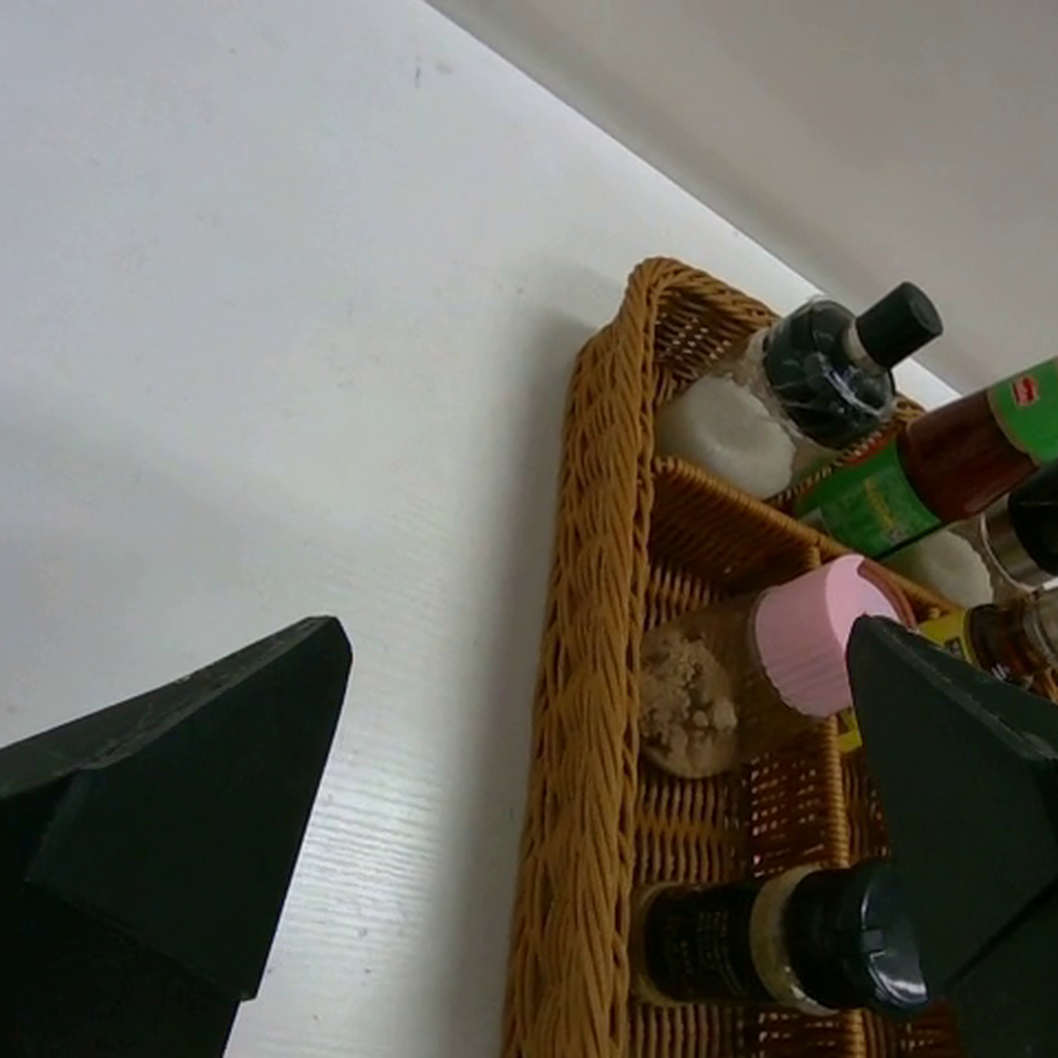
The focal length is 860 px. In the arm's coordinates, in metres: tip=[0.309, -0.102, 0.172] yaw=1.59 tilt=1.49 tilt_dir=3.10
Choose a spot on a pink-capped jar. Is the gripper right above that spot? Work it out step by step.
Pink-capped jar: at (741, 673)
Going straight down, the gripper lands at: (283, 831)
Error right in the picture ≈ 0.119 m
Error up in the picture ≈ 0.057 m
Picture right, in the arm's axes = (cos(yaw), sin(yaw)) = (cos(1.59), sin(1.59)) = (-0.019, 1.000)
Picture up, in the arm's axes = (-sin(yaw), cos(yaw)) = (-1.000, -0.019)
Move = error right × picture right + error up × picture up = 0.119 × (-0.019, 1.000) + 0.057 × (-1.000, -0.019) = (-0.059, 0.118) m
New position = tip + move = (0.309, -0.102) + (-0.059, 0.118) = (0.250, 0.016) m
Distance to move = √((-0.059)² + 0.118²) = 0.132 m
Lined up (within 0.02 m)? 0.132 ≥ 0.02, so no
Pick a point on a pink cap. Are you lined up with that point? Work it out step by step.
Pink cap: at (805, 616)
Going straight down, the gripper lands at: (283, 831)
Error right in the picture ≈ 0.115 m
Error up in the picture ≈ 0.063 m
Picture right, in the arm's axes = (cos(yaw), sin(yaw)) = (cos(1.59), sin(1.59)) = (-0.019, 1.000)
Picture up, in the arm's axes = (-sin(yaw), cos(yaw)) = (-1.000, -0.019)
Move = error right × picture right + error up × picture up = 0.115 × (-0.019, 1.000) + 0.063 × (-1.000, -0.019) = (-0.065, 0.114) m
New position = tip + move = (0.309, -0.102) + (-0.065, 0.114) = (0.244, 0.012) m
Distance to move = √((-0.065)² + 0.114²) = 0.131 m
Lined up (within 0.02 m)? 0.131 ≥ 0.02, so no
